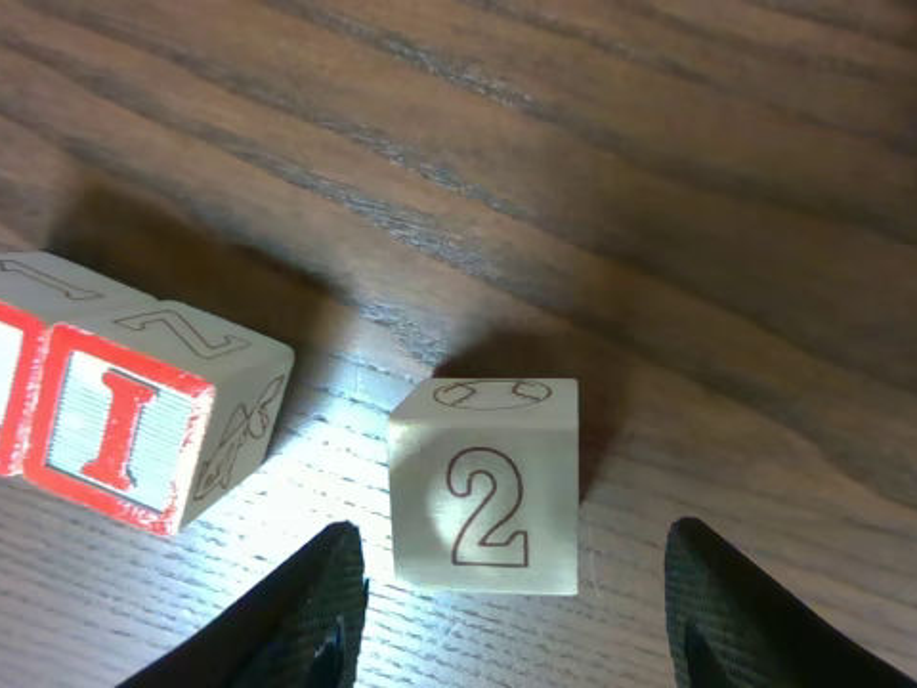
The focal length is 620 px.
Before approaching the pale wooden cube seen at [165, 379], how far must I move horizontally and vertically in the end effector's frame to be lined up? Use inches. It's 2.2 in left and 1.0 in up.
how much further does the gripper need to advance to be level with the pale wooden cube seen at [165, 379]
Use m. 0.015 m from the fingertips.
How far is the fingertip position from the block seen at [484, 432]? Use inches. 0.8 in from the fingertips.
